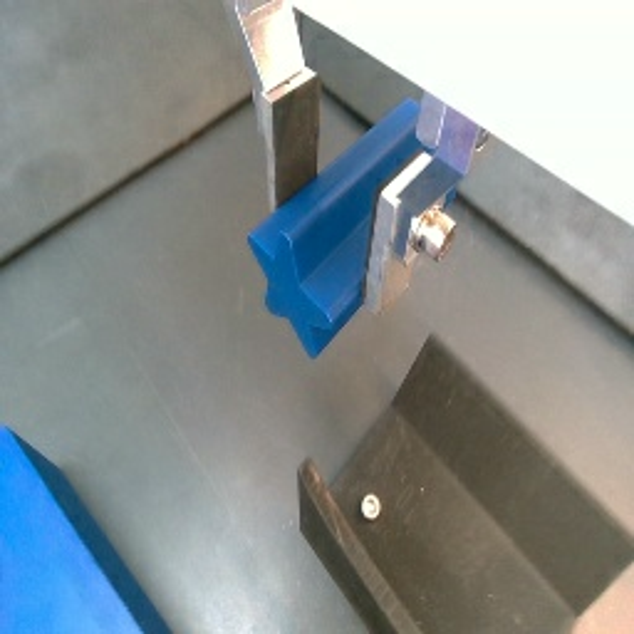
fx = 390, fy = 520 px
Query: What's the difference between how far the point at (350,377) is and how far the point at (48,588) is from the camera (centimeters)?
Result: 9.8 cm
Query: I'd like to know the distance between the point at (350,377) and the point at (310,43). In centimeters, please.
Result: 27.2 cm
Query: depth of the point at (23,333)
In centimeters, please.
Result: 26.2 cm
Query: Please determine whether the point at (45,424) is closer to the camera than the point at (310,43).
Result: yes
